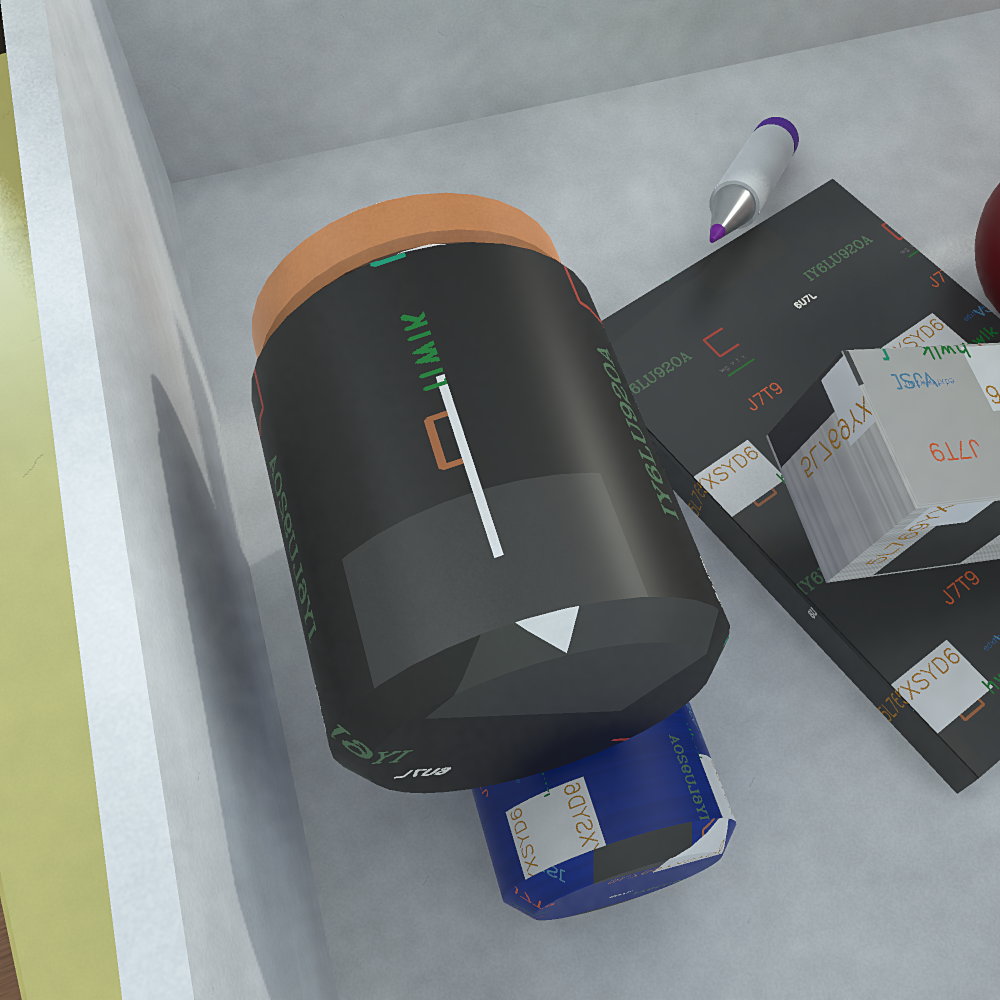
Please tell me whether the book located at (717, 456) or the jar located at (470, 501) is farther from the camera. the book
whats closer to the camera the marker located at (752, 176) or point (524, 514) point (524, 514)
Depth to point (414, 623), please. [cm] 19.7 cm
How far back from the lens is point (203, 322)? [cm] 40.1 cm
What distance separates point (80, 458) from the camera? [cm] 18.0 cm
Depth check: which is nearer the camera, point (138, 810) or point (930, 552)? point (138, 810)
